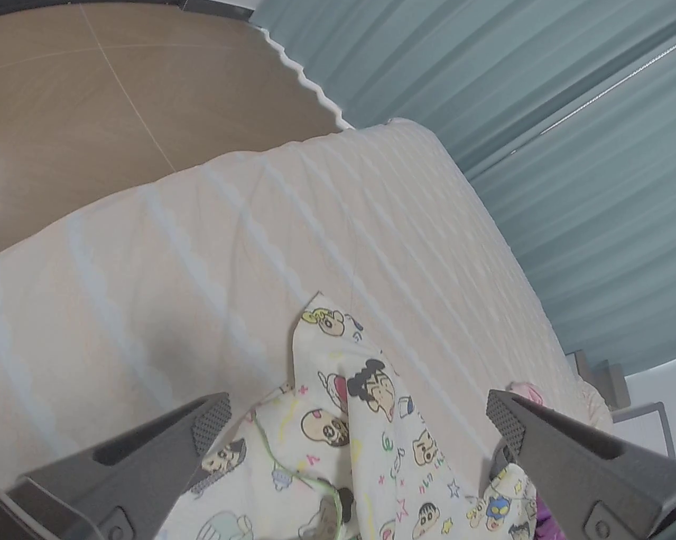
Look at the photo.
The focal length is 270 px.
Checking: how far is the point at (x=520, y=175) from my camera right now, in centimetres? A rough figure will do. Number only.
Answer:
108
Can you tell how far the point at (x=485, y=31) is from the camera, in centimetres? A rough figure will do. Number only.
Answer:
85
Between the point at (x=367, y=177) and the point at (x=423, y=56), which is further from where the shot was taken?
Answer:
point at (x=423, y=56)
